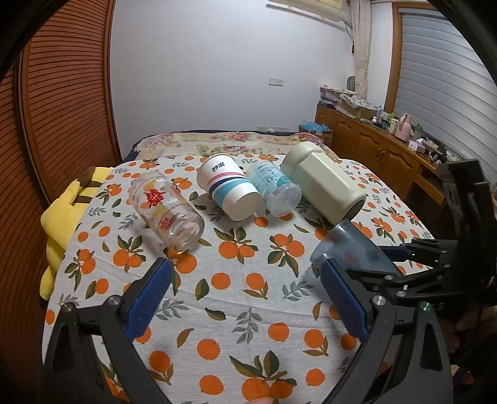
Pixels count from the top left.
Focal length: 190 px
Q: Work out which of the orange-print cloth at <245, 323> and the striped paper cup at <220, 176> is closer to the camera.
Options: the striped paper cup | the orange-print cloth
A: the orange-print cloth
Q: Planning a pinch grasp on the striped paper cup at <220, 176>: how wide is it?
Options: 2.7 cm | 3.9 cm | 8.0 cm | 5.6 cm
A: 5.6 cm
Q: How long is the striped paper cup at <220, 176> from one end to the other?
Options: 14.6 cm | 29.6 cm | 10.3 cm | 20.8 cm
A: 10.3 cm
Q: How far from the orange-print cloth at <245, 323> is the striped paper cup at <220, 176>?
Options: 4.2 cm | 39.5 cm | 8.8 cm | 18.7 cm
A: 18.7 cm
